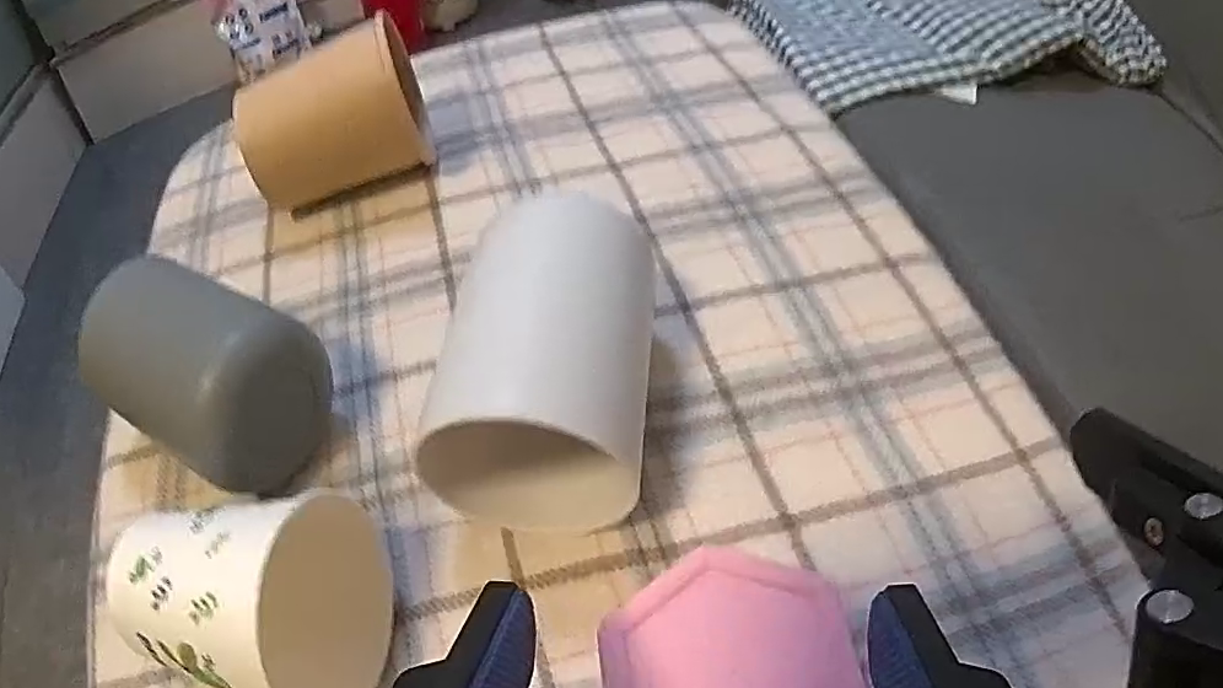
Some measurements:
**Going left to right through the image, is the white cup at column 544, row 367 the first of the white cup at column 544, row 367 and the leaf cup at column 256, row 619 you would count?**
No

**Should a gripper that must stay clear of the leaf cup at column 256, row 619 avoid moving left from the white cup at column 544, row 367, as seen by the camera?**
Yes

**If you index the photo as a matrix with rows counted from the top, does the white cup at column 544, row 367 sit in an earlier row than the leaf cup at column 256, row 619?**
Yes

